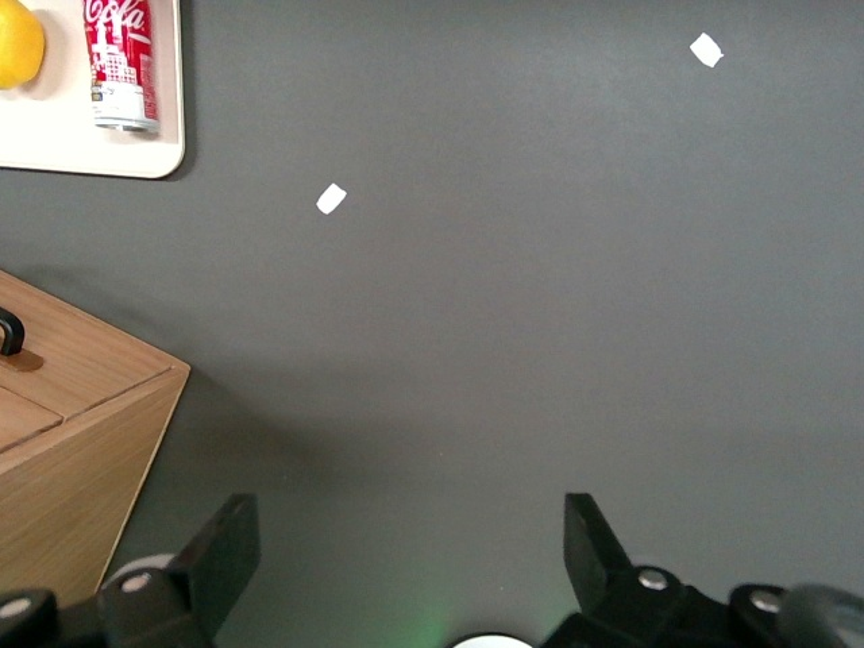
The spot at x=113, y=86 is 4.7 centimetres above the table.
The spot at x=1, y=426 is 20.6 centimetres above the table.
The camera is 52.4 centimetres above the table.
